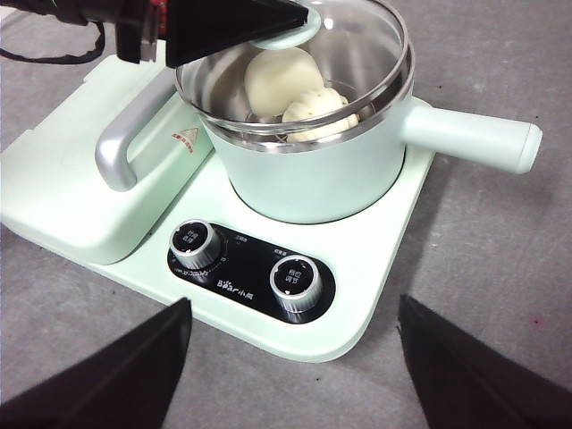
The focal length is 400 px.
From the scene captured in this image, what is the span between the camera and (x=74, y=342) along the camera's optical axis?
13.58 inches

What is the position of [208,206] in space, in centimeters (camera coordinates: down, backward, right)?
(-0.6, -33.6, -7.1)

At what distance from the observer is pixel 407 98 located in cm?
25.9

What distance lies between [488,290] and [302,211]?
0.157 m

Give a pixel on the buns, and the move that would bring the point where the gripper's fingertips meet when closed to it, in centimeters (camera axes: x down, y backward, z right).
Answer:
[296,92], offset (-12.4, -19.3, 0.1)

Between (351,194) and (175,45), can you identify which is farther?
(351,194)

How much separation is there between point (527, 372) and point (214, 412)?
0.866ft

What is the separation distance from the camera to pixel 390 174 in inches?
12.01

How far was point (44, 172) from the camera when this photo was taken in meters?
0.342

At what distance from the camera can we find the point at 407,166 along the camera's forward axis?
0.327 meters

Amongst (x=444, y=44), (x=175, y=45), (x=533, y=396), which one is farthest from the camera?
(x=444, y=44)

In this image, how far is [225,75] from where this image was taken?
1.048 feet

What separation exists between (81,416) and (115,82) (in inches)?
15.67

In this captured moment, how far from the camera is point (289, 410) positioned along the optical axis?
11.29 inches

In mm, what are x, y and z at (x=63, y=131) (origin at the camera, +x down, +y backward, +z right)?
(-74, -369, -209)

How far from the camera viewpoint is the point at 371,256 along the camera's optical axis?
0.285 m

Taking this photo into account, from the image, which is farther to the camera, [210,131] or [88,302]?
[88,302]

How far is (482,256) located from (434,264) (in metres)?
0.038

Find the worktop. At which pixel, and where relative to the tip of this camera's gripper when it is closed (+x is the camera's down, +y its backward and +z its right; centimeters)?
[500, 269], offset (1.5, -19.9, 16.4)
